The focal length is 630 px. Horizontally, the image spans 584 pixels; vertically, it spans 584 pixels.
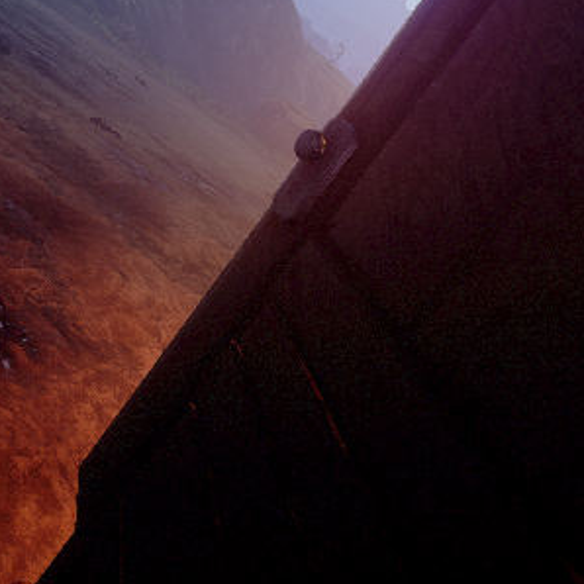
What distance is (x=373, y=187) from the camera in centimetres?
126

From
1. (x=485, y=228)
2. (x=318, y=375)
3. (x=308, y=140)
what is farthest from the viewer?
(x=308, y=140)

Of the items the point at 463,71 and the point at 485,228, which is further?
the point at 463,71

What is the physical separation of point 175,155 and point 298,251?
1039 cm

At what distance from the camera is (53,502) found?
3038 mm

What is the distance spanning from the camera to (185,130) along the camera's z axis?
14.8 metres

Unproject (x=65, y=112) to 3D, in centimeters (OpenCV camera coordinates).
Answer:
(-327, -259, 851)

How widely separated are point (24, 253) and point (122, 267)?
3.73ft

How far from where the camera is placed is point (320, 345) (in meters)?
1.17

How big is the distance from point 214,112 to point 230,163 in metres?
7.49

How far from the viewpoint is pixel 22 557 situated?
2.70 metres

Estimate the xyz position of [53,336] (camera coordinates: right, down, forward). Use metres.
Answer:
(-1.55, 0.26, 4.07)

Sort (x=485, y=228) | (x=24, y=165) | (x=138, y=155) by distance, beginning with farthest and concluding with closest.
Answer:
(x=138, y=155), (x=24, y=165), (x=485, y=228)

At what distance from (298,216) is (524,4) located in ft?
2.07

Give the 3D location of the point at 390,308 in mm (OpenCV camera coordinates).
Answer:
(157, 19, 1057)

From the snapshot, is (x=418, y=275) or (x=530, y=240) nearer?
(x=530, y=240)

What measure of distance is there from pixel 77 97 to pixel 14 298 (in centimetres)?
718

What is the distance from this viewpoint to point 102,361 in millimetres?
4220

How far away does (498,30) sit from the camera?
1153mm

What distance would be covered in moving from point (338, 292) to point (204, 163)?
11855 mm

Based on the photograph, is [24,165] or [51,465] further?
[24,165]

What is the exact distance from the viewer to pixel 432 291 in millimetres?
997

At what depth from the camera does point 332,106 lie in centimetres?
4149
